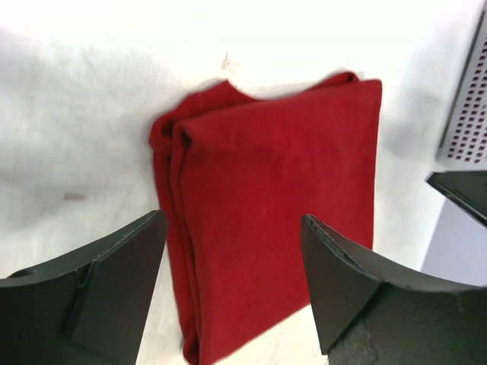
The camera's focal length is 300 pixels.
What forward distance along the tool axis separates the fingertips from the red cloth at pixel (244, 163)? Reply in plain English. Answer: Looking down the gripper's axis, the fingertips are behind the red cloth at pixel (244, 163) by 2.5 inches.
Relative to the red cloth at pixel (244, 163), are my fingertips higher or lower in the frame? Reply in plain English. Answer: In the frame, the fingertips appear lower than the red cloth at pixel (244, 163).
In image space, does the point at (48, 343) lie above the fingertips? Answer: No.
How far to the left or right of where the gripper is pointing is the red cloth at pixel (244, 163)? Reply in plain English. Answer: The lateral move that lines the hand up with the red cloth at pixel (244, 163) is 0.2 inches right.
